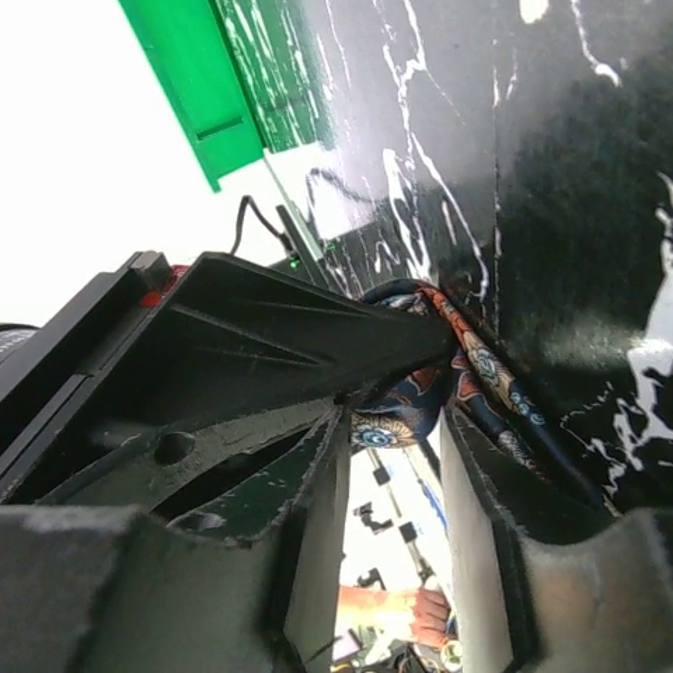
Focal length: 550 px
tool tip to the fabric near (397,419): 0.009 m.
